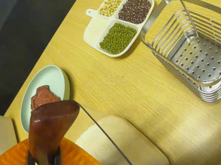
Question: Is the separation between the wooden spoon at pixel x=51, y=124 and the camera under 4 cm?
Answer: no

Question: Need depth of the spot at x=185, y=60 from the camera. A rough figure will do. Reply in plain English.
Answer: Somewhere near 24 cm.

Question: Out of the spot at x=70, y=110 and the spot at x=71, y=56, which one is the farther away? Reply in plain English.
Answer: The spot at x=71, y=56 lies farther out.

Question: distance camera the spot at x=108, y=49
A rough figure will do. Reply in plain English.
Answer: Somewhere near 35 cm.

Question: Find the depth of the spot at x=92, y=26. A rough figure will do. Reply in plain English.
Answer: Its depth is about 41 cm.

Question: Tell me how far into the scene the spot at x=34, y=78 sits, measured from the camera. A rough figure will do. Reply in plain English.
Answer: It's 47 cm away.

